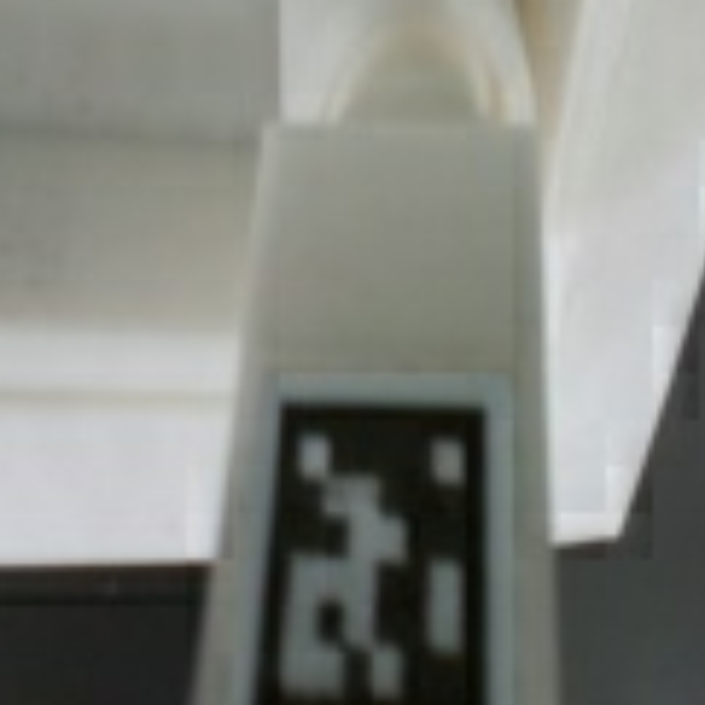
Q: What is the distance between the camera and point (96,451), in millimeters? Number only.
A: 138
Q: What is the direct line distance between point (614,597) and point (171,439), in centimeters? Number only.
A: 12.1
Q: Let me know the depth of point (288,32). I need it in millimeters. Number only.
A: 125
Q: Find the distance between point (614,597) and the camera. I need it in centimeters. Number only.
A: 21.6
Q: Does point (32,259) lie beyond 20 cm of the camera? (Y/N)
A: N
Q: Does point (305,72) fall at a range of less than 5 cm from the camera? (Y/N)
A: N
